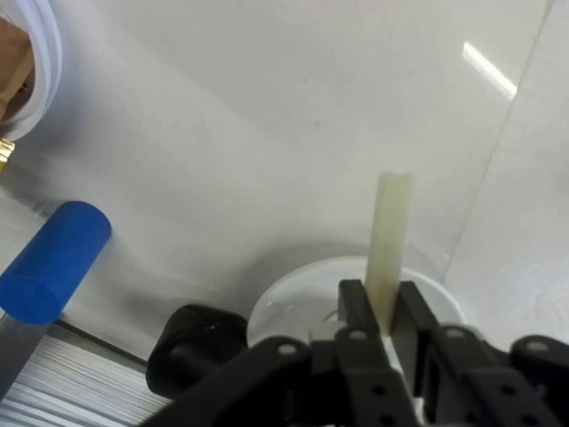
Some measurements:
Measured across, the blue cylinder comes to 1 in.
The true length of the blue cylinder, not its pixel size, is 3 in.
